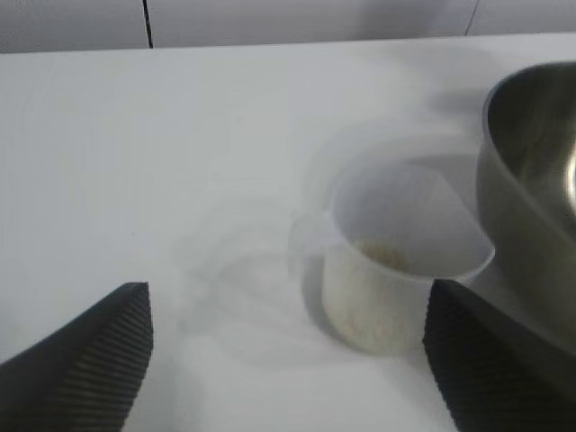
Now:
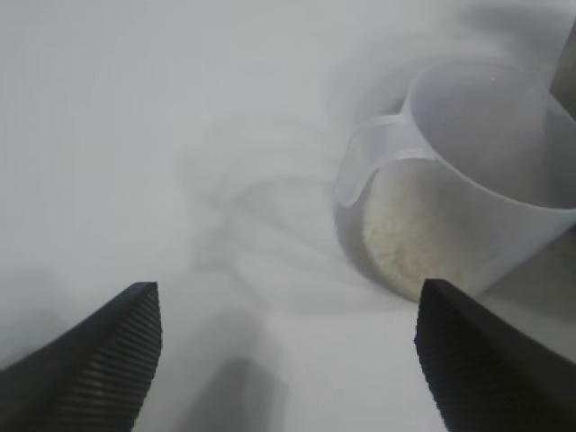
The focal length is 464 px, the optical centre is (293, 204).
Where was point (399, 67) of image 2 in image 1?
[362, 150]
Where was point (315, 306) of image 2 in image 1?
[283, 362]
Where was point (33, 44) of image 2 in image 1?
[62, 162]
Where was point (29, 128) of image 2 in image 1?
[57, 231]
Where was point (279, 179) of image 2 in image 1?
[256, 256]
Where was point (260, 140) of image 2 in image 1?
[241, 225]
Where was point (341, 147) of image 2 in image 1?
[310, 224]
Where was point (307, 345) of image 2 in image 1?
[275, 394]
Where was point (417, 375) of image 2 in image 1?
[366, 416]
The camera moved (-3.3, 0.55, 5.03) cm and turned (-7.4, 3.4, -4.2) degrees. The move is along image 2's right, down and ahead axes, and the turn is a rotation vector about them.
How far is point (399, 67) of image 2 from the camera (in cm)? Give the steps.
Match in image 1: (362, 150)
Lens distortion: small
Without the rotation = (362, 150) rotated by (7.4, -3.4, 4.2) degrees = (341, 93)
Shift in x = 341 - 399 = -58 px
Pixels from centre = 341 - 293 = 48 px
Depth = (focal length * move right - pixels from centre * move ahead) / shift = (464 * (-3.3) - 48 * 5.03) / (-58) = (-1531.2 - 241.44) / (-58) = -1772.64 / (-58) = 30.6 cm
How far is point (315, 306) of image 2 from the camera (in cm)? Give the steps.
Match in image 1: (283, 362)
Lens distortion: small
Without the rotation = (283, 362) rotated by (7.4, -3.4, 4.2) degrees = (247, 296)
Shift in x = 247 - 315 = -68 px
Pixels from centre = 247 - 293 = -46 px
Depth = (focal length * move right - pixels from centre * move ahead) / shift = (464 * (-3.3) - (-46) * 5.03) / (-68) = (-1531.2 - (-231.38)) / (-68) = -1299.82 / (-68) = 19.1 cm
